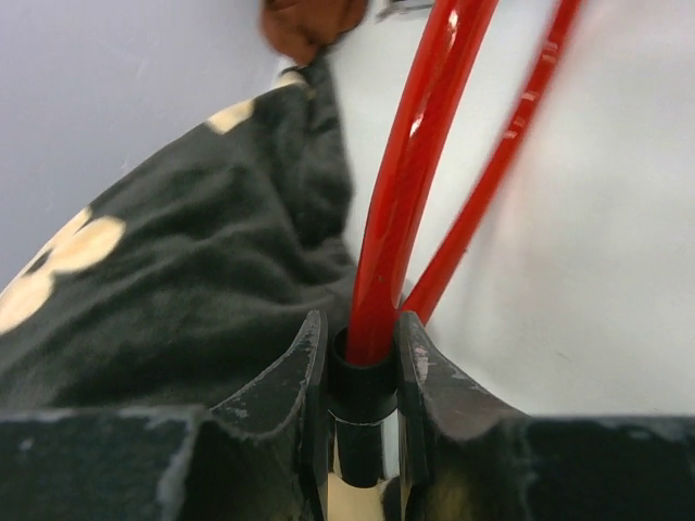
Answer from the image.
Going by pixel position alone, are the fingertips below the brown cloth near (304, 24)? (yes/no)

yes

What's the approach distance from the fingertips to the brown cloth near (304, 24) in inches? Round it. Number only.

12

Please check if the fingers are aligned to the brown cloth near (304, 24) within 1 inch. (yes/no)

no

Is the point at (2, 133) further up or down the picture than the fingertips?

up

